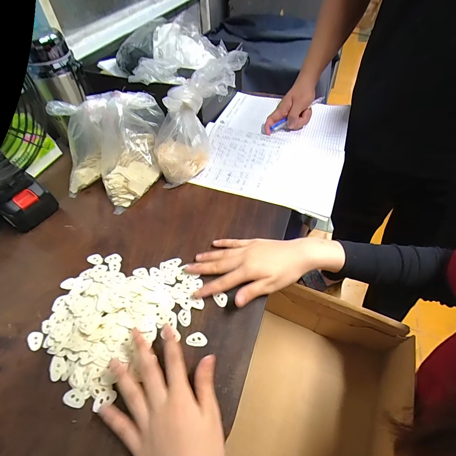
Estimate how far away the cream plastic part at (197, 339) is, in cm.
33.9
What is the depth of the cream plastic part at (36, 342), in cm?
34.7
